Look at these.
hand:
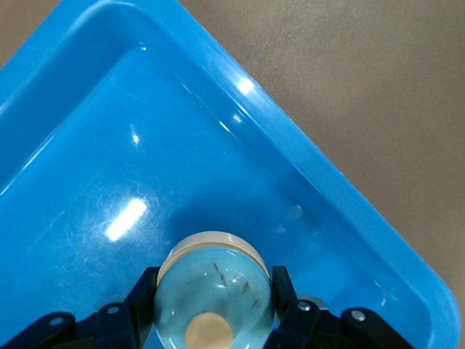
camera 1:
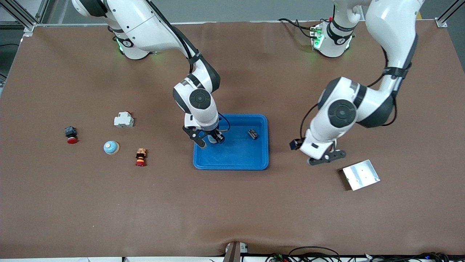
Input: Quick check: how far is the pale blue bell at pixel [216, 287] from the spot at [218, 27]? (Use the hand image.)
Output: About 14.0 cm
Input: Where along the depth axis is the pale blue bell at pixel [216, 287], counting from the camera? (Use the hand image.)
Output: About 12.0 cm
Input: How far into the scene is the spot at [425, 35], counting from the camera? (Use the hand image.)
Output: About 15.8 cm
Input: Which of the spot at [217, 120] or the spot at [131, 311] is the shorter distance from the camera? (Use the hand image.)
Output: The spot at [131, 311]
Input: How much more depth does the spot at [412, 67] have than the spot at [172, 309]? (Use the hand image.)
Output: About 3.9 cm
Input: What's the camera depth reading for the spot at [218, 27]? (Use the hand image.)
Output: About 16.1 cm
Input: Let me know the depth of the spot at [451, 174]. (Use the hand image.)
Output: About 16.7 cm
